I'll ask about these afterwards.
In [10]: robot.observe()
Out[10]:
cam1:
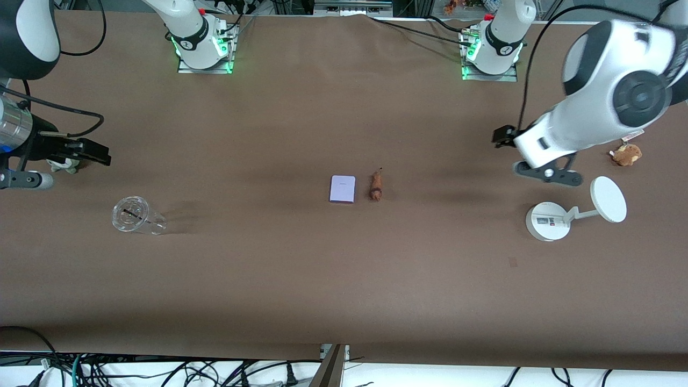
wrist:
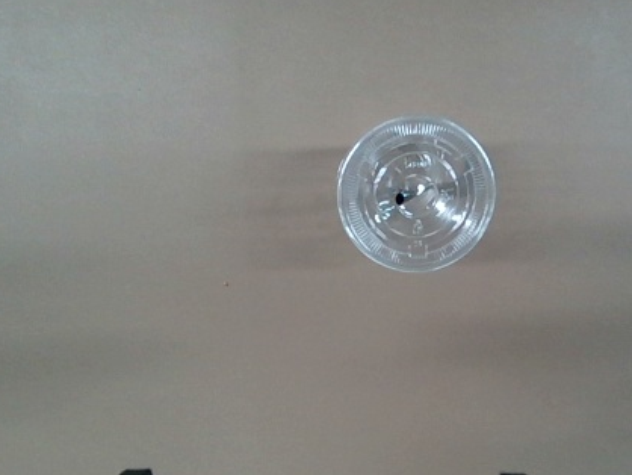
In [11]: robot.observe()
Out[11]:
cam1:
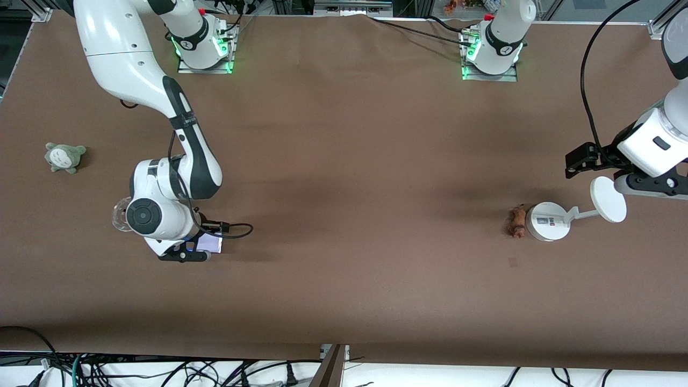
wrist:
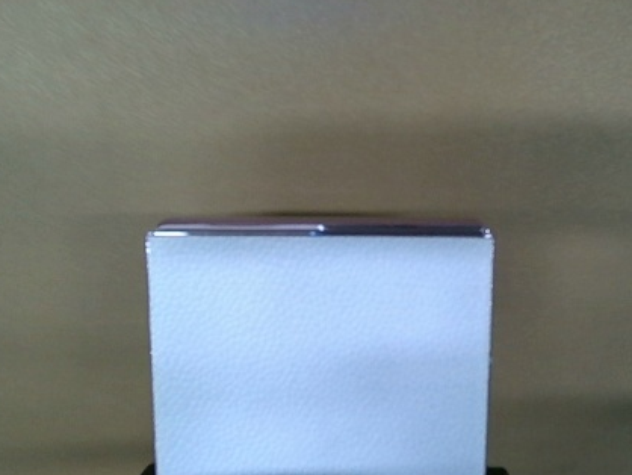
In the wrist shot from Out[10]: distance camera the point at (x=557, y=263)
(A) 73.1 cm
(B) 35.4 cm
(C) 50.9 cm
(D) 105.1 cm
C
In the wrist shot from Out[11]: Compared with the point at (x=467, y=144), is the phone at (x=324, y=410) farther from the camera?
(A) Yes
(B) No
B
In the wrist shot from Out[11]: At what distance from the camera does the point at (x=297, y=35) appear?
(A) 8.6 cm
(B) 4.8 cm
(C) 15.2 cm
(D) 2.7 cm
C
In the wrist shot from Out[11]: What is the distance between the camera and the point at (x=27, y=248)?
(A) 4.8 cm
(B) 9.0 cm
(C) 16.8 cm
C
